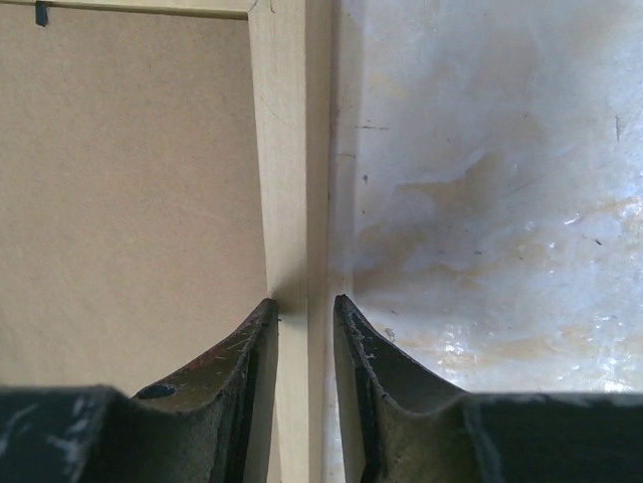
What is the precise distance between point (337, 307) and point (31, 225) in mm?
167

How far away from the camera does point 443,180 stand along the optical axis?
0.387 ft

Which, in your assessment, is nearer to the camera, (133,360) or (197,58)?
(197,58)

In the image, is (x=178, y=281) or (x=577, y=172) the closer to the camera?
(x=577, y=172)

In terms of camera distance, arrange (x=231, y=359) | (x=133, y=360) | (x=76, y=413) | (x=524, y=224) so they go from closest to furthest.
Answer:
1. (x=76, y=413)
2. (x=231, y=359)
3. (x=524, y=224)
4. (x=133, y=360)

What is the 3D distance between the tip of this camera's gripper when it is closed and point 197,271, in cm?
5.3

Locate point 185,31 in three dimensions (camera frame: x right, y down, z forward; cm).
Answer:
(-4.0, -6.1, 12.6)

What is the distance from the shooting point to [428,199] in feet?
0.40

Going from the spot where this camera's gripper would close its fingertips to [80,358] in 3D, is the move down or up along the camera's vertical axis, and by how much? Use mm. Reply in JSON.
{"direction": "down", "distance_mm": 51}

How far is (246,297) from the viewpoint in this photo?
0.559 ft

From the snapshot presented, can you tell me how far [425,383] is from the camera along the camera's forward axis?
7.7 centimetres

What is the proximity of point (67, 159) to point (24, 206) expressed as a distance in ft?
0.17

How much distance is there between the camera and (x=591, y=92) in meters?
0.09

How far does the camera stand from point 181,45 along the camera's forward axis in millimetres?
129

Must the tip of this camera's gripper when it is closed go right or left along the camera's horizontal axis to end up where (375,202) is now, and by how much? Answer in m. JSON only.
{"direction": "right", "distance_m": 0.021}

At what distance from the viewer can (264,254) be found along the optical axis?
6.09 inches

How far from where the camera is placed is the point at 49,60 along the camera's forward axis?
0.504 feet

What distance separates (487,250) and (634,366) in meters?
0.05

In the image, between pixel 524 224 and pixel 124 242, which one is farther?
pixel 124 242

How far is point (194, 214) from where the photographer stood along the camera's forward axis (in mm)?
160

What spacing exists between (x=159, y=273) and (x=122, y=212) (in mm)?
30

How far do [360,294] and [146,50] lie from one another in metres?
0.10

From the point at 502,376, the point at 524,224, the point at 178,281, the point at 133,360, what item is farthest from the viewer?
the point at 133,360

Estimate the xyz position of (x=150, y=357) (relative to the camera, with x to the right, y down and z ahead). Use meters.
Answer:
(-0.090, 0.061, 0.226)

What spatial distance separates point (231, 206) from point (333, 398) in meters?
0.09

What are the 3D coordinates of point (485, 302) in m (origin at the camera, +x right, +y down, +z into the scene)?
(0.050, 0.018, 0.131)

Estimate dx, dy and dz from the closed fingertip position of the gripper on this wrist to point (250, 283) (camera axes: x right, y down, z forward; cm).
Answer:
(-2.2, -0.6, 1.7)
